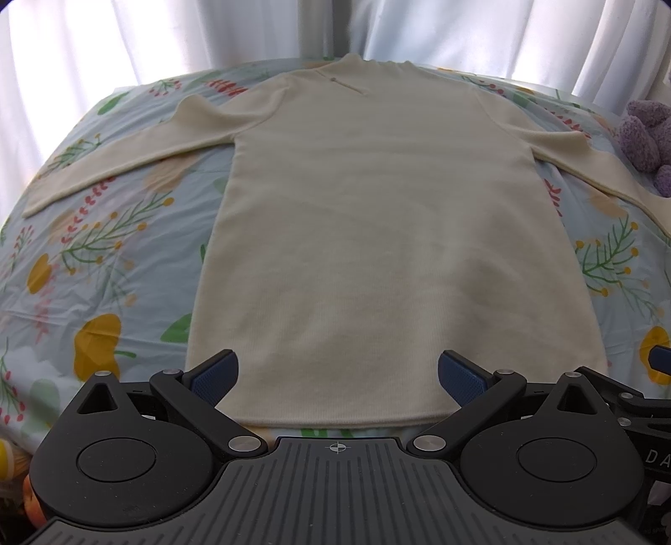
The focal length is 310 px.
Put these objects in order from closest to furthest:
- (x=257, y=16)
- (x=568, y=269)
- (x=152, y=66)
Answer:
(x=568, y=269)
(x=257, y=16)
(x=152, y=66)

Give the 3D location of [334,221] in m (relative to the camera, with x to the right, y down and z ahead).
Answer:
(-0.002, -0.051, 0.290)

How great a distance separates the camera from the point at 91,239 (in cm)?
29.5

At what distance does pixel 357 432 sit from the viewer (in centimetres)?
20.0

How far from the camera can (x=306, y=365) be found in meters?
0.224

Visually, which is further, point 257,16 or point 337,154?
point 257,16

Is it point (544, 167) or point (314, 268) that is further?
point (544, 167)

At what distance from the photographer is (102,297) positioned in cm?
25.7

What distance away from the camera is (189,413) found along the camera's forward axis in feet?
0.228

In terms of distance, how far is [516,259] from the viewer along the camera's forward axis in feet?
0.877

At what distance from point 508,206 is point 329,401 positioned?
0.268 metres

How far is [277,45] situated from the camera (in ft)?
1.667

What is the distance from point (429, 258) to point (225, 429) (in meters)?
0.233

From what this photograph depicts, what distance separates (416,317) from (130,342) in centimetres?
24.9

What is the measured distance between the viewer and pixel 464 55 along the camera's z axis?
51.6 cm

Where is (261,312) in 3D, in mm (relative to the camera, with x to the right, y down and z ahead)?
(-60, 28, 246)

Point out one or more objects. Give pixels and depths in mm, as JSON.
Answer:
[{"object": "floral bedsheet", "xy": [97, 268], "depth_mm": 274}]

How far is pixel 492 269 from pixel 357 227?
13.0 centimetres
